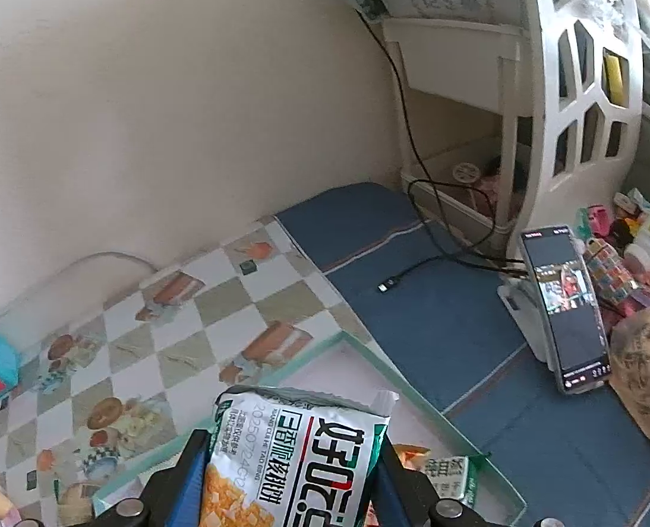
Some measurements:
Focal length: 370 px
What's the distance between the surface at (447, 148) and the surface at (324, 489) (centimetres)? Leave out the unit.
68.9
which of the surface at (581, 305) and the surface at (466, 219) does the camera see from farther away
surface at (466, 219)
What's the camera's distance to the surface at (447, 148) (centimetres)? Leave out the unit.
66.1
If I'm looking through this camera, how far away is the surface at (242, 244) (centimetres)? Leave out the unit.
50.3
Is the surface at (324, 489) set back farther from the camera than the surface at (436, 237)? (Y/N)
N.
